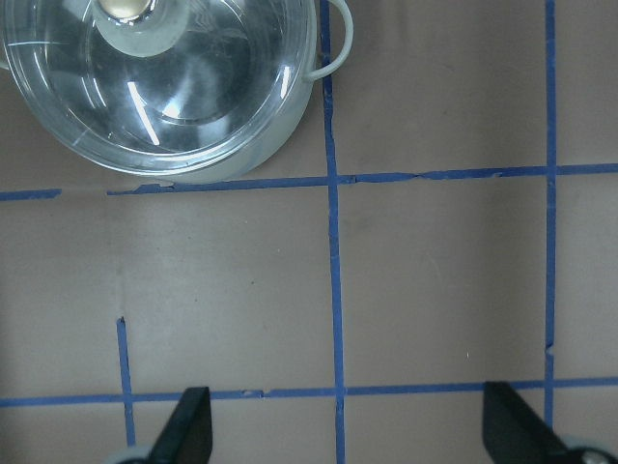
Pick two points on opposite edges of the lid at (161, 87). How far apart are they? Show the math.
True span ≈ 21.5 cm
Opposite edges: (20, 87), (291, 87)
Span in the image = 291 - 20 = 271 px
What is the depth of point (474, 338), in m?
0.50
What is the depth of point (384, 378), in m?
0.51
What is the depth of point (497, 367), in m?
0.51
